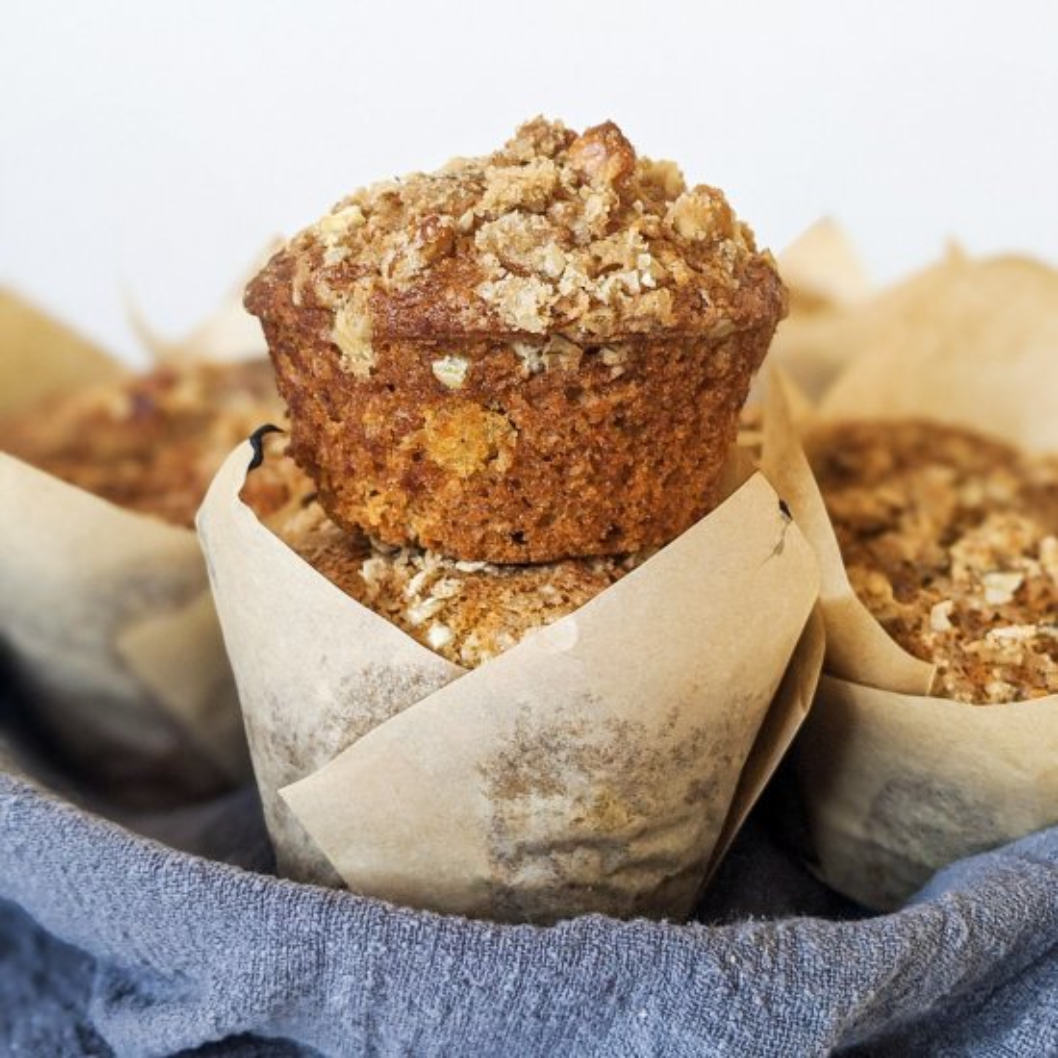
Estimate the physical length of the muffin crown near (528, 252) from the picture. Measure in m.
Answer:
0.068
